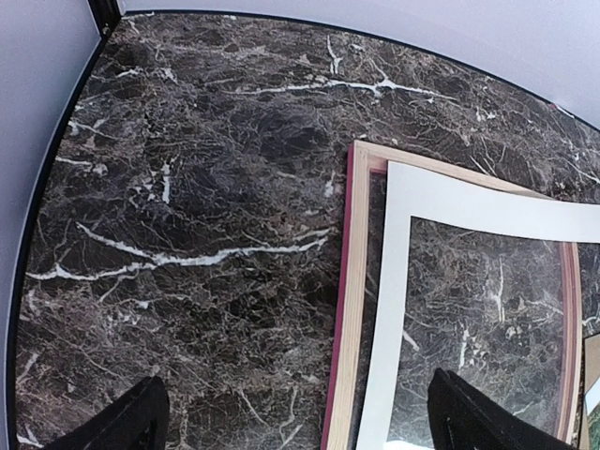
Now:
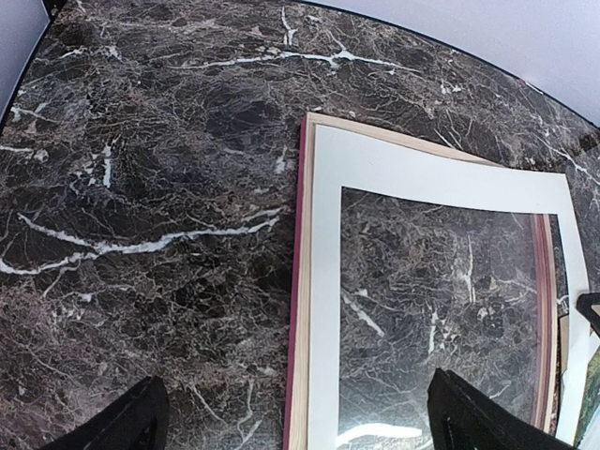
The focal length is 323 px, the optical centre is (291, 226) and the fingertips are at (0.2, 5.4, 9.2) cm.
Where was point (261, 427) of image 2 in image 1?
[301, 431]
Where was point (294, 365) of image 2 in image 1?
[337, 374]
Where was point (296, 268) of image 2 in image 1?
[343, 285]
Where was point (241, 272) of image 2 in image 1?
[291, 287]
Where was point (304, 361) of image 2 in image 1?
[346, 371]
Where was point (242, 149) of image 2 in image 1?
[294, 173]
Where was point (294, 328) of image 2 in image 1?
[339, 340]
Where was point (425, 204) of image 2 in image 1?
[460, 229]
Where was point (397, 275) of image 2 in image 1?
[433, 294]
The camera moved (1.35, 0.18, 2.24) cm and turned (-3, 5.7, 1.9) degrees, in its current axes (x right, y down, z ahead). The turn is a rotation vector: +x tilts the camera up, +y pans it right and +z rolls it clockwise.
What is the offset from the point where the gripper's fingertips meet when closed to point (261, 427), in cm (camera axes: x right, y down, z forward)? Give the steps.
In image 1: (301, 431)
Lens distortion: too large to triangulate
Depth ≈ 21.3 cm
Right of the camera ≈ -2.4 cm
Down from the camera ≈ 15.3 cm
Offset = (right, down, depth) - fingertips = (-2.4, 15.3, 21.3) - (0.2, 5.4, 9.2) = (-2.6, 9.9, 12.1) cm
If I closed now, would that point be between the fingertips? no
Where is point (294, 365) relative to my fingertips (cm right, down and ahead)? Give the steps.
In image 1: (337, 374)
Lens distortion: too large to triangulate
Depth ≈ 21.8 cm
Right of the camera ≈ 0.2 cm
Down from the camera ≈ 10.0 cm
Offset = (right, down, depth) - fingertips = (0.2, 10.0, 21.8) - (0.2, 5.4, 9.2) = (0.0, 4.6, 12.6) cm
If I closed now, would that point be between the fingertips? no
